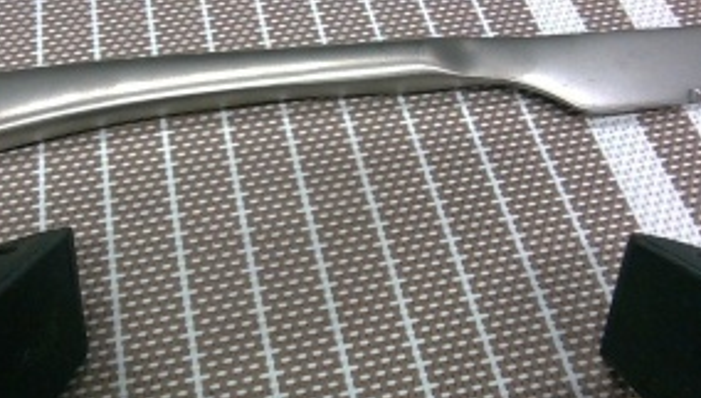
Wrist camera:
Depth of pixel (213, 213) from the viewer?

10.3cm

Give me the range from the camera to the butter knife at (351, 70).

11.5cm

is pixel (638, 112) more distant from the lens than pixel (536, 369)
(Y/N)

Y

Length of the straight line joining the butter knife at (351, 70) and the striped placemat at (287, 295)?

4.9cm

